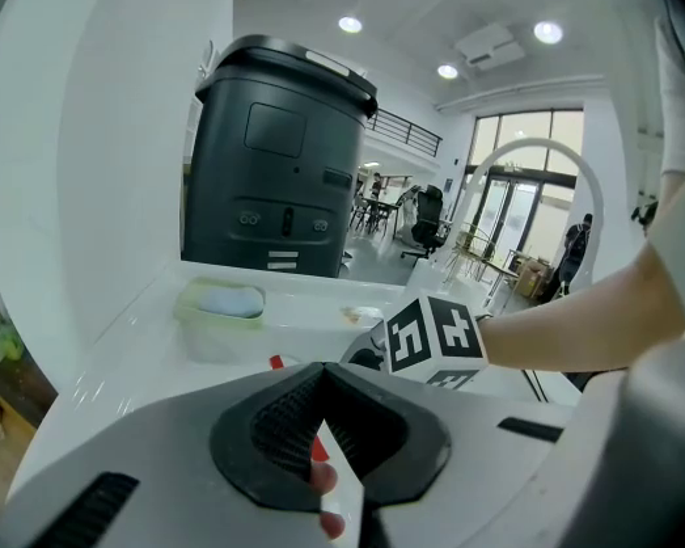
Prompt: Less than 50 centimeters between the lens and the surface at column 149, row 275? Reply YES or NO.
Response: YES

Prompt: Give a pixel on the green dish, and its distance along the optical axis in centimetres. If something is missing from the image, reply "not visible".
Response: column 223, row 303, 22.5 centimeters

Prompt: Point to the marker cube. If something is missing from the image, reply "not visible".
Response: column 435, row 337

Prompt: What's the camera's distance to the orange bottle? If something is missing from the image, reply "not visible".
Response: not visible

